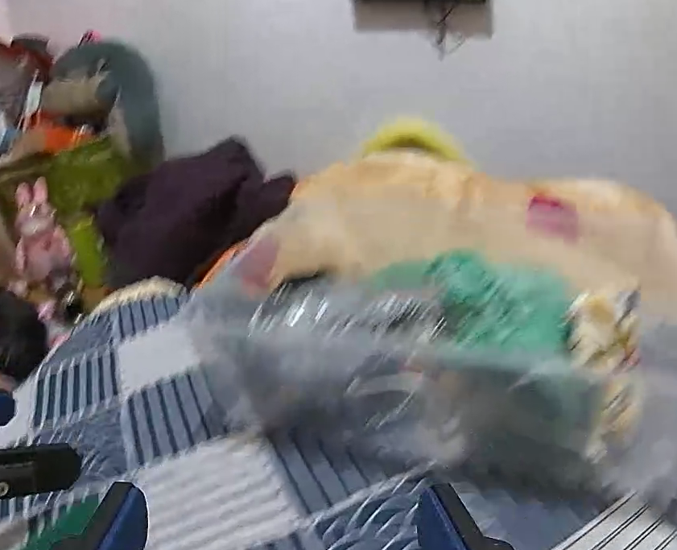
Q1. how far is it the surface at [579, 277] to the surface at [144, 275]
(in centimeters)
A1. 62.7

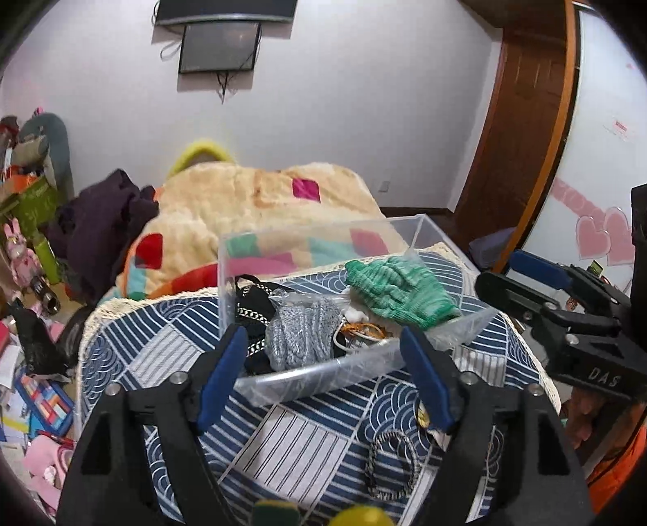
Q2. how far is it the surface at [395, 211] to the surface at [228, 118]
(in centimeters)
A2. 146.5

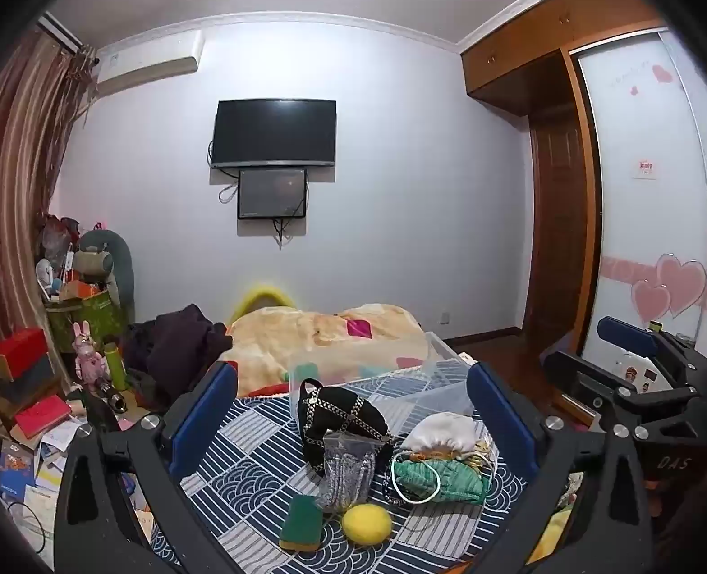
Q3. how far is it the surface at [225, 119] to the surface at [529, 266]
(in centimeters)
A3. 257.5

